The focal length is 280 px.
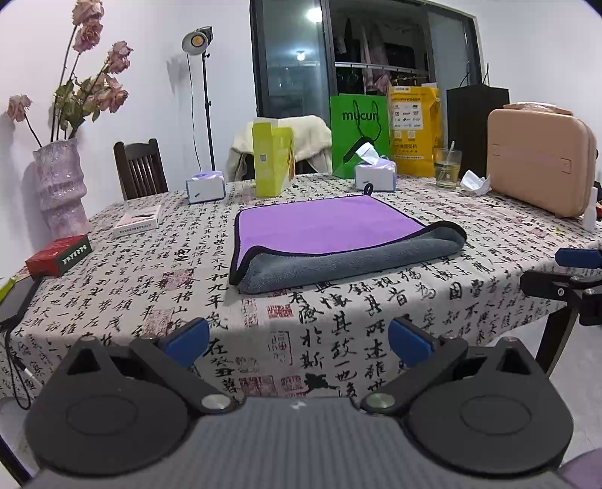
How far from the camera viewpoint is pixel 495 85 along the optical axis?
2077 millimetres

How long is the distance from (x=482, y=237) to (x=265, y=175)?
48.5 centimetres

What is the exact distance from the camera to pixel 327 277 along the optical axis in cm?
28.6

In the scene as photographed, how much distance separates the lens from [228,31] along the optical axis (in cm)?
164.9

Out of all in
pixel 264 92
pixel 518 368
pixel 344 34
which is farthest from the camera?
pixel 344 34

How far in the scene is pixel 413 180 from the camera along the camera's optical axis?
0.78 m

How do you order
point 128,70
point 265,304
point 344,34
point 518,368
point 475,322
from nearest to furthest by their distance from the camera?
point 518,368 → point 265,304 → point 475,322 → point 128,70 → point 344,34

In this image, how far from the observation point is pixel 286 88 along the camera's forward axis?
2074mm

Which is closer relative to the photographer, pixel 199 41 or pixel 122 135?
pixel 122 135

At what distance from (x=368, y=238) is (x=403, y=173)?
0.62 m

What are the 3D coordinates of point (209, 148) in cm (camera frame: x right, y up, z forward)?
(-64.2, 73.3, 184.7)

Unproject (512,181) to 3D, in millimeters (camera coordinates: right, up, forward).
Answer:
(537, 175, 542)

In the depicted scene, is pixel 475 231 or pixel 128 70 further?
pixel 128 70

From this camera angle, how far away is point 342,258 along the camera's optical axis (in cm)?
29.4

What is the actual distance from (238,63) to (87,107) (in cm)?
175.7

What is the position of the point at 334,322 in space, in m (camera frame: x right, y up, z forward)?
(0.030, -0.062, 0.240)

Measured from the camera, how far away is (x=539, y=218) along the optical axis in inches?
16.98

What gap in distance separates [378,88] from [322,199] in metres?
2.91

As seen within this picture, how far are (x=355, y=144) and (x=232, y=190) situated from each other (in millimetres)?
397

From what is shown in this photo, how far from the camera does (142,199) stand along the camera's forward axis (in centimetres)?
86.3

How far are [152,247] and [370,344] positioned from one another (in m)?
0.36

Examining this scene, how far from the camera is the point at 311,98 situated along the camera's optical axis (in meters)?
2.14

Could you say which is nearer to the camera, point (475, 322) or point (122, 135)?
point (475, 322)
